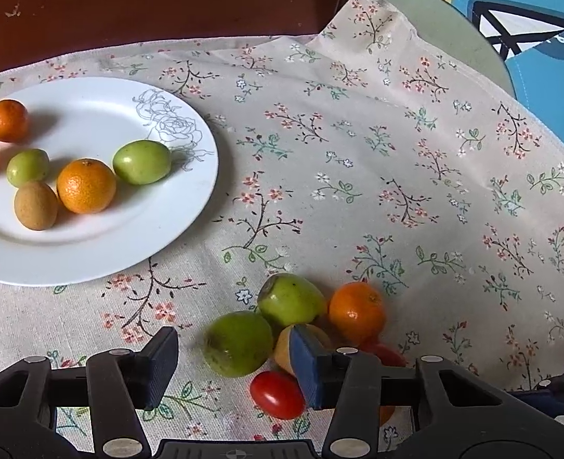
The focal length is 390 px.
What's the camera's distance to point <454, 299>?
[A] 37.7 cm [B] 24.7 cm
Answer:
B
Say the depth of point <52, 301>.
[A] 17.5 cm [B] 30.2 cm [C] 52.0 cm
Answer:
A
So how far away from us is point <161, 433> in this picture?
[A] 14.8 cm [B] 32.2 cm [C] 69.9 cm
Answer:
A
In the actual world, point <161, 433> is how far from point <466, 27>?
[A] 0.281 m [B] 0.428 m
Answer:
B
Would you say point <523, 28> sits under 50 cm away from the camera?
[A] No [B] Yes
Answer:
B
